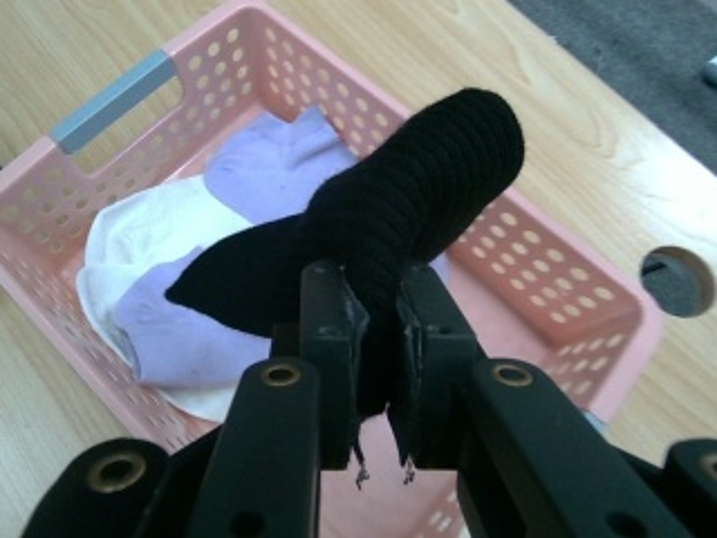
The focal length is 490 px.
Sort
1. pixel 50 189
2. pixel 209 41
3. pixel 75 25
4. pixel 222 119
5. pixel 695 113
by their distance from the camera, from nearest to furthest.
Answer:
pixel 50 189, pixel 209 41, pixel 222 119, pixel 75 25, pixel 695 113

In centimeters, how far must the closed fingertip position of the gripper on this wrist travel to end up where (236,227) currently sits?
22.6

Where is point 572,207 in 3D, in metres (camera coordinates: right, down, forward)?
(0.148, -0.043, 0.350)

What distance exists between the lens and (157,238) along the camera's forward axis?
311 mm

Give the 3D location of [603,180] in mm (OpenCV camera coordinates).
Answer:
(173, -63, 359)

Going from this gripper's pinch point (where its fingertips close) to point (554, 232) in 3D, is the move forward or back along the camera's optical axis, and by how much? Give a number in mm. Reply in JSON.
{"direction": "forward", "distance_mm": 138}

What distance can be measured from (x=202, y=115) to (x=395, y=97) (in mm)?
143

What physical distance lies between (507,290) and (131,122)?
0.290 meters

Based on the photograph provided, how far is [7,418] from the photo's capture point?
277 mm

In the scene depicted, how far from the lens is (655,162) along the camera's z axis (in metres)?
0.366

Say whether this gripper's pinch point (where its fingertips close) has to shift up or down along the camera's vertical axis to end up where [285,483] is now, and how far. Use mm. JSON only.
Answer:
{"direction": "down", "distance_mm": 16}

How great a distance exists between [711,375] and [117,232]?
388 mm

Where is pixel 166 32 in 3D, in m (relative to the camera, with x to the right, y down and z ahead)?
(-0.152, -0.187, 0.373)

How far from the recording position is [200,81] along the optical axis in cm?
30.0

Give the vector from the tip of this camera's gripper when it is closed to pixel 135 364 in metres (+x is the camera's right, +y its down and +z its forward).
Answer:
(-0.121, 0.045, 0.142)

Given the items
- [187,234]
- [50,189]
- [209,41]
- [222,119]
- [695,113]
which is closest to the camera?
[50,189]

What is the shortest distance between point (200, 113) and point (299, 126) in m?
0.066

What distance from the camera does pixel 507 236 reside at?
27.7 centimetres

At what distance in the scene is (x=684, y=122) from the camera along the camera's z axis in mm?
1138

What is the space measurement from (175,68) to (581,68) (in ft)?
0.995

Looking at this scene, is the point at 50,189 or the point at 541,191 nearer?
the point at 50,189

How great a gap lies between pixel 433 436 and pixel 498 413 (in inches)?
0.71

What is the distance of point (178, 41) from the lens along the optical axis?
0.901 feet

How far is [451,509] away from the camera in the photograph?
0.252 meters

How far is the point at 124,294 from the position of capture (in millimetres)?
291

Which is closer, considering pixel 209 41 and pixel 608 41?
pixel 209 41

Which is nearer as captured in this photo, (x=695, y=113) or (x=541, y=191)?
(x=541, y=191)
